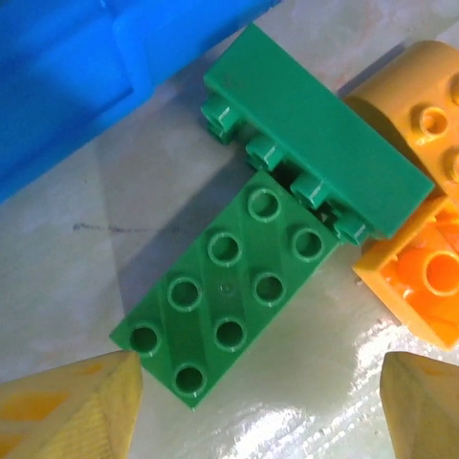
**Question:** Looking at the front of a transparency of this image, is the orange lego at column 429, row 102 on the left or right of the long green lego at column 342, row 166?
**Answer:** right

**Question:** If the orange lego at column 429, row 102 tows the long green lego at column 342, row 166 behind it, which way is the pair heading in the image, right or left?
**Answer:** right

